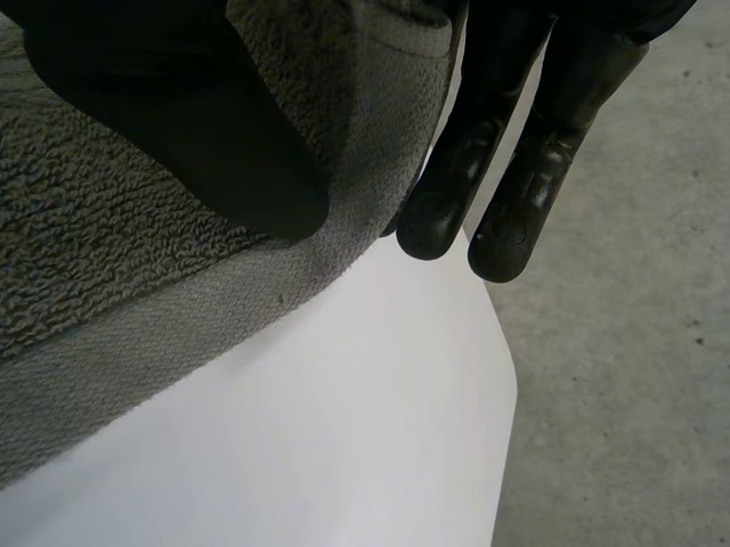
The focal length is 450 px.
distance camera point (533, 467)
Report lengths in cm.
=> The camera is 64.7 cm from point (533, 467).
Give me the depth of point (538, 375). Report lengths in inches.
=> Around 23.5 in.
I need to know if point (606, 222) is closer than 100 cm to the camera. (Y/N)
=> Y
